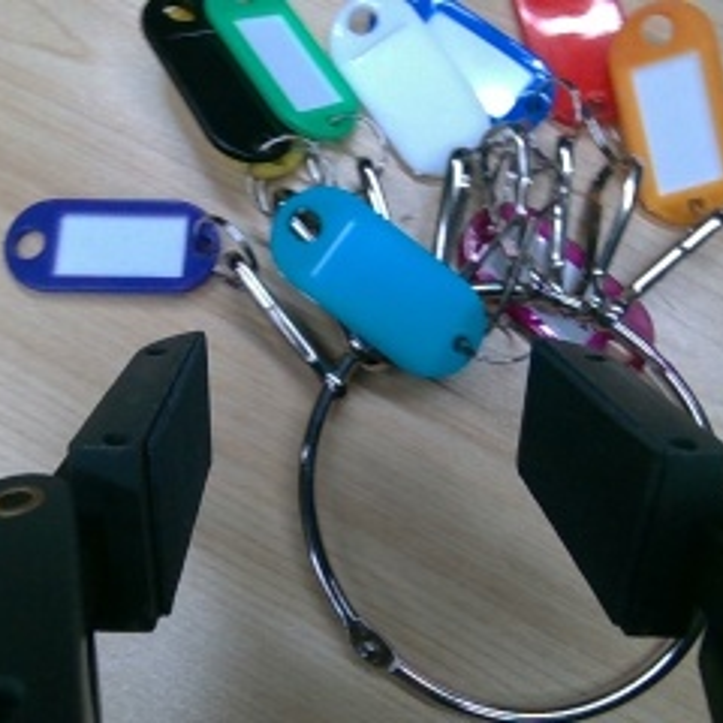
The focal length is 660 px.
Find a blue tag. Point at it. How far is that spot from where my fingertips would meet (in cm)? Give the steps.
Where the fingertips would meet: pixel (363, 399), depth ≈ 11.2 cm
Blue tag: pixel (347, 257), depth ≈ 12.7 cm
Ahead = object depth - fingertip depth = 12.7 - 11.2 = 1.5 cm
Right of the fingertips ≈ -0.2 cm
Down from the fingertips ≈ -2.7 cm
Distance = sqrt(ahead^2 + right^2 + down^2) = sqrt(1.5^2 + (-0.2)^2 + (-2.7)^2) = 3.1 cm
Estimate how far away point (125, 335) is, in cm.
14.3
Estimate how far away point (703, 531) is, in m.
0.072
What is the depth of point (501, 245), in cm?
14.0
